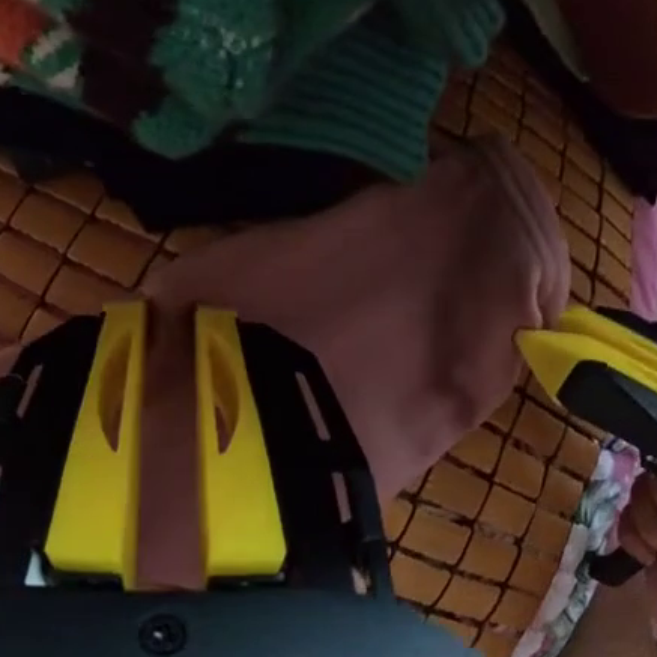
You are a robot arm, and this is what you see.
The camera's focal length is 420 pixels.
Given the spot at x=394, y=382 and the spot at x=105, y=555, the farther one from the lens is the spot at x=394, y=382.
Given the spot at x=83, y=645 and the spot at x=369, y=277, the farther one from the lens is the spot at x=369, y=277.
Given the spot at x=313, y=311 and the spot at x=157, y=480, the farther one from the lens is the spot at x=313, y=311.
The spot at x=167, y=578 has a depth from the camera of 0.139 m.
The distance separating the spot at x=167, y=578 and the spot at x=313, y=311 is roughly 0.119 m.
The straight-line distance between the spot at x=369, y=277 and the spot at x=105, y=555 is 0.148 m.
